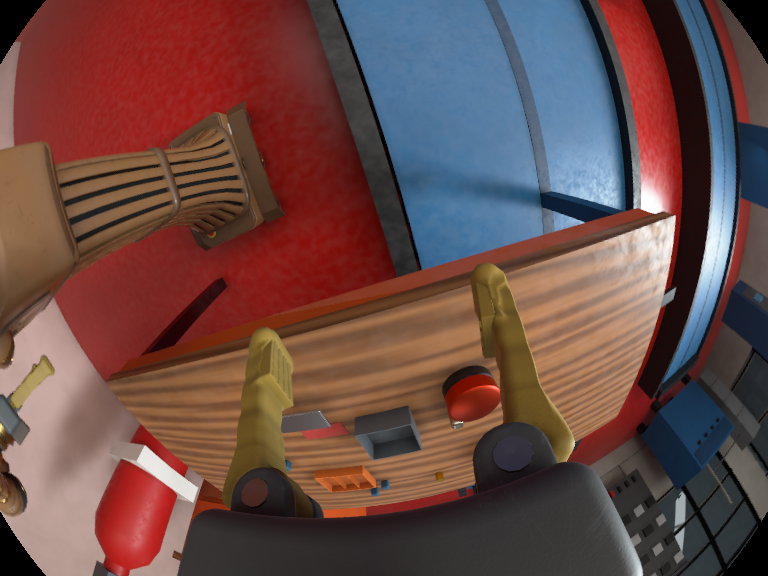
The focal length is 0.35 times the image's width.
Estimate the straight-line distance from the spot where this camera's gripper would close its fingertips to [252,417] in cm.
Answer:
7.5

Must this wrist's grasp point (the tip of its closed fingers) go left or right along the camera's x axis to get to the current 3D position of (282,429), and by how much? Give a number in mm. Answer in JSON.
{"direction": "left", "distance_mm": 205}

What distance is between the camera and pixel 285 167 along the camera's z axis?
1.050 metres

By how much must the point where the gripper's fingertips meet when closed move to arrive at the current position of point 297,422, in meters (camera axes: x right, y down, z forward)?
(-0.165, 0.248, 0.327)

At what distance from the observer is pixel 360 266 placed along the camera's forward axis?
1.279m

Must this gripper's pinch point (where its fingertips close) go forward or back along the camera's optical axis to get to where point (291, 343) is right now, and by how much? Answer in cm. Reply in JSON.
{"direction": "forward", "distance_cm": 30.3}

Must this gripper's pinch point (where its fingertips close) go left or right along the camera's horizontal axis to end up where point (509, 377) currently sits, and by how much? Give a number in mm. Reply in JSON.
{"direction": "right", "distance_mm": 41}

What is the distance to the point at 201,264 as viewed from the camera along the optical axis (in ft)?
3.950

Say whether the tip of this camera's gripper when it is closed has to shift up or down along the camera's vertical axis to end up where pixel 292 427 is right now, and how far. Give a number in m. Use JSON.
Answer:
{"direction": "down", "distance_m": 0.266}

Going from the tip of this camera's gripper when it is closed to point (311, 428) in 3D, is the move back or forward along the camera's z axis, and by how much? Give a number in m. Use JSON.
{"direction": "forward", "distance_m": 0.337}

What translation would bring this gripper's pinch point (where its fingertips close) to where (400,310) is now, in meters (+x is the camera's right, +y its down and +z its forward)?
(0.031, 0.020, 0.289)

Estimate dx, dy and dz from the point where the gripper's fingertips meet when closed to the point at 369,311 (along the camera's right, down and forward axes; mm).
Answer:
(-19, 22, 297)

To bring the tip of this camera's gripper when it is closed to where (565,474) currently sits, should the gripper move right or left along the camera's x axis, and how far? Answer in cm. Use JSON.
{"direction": "right", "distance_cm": 3.4}

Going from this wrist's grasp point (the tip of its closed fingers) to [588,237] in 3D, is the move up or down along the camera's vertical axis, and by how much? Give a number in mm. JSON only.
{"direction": "up", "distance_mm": 118}

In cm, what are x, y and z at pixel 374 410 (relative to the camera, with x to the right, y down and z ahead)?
(-2.0, 25.9, 52.6)

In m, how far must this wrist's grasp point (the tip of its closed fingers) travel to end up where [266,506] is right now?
0.099

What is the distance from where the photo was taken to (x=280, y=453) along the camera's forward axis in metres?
0.078

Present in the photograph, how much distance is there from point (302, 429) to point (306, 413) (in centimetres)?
5.8

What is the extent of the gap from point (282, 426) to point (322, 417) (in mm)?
98

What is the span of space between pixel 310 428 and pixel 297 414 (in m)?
0.048
